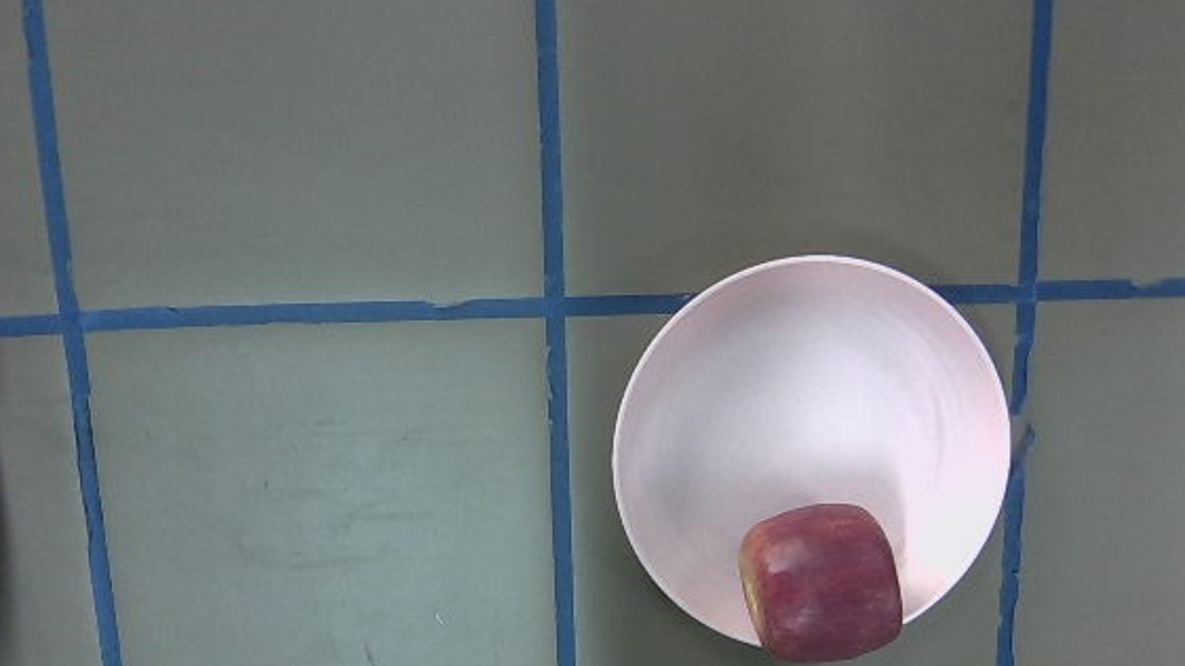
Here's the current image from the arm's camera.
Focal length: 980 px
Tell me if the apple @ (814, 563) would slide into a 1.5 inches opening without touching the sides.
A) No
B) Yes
A
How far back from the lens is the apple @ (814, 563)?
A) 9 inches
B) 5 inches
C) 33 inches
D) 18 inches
D
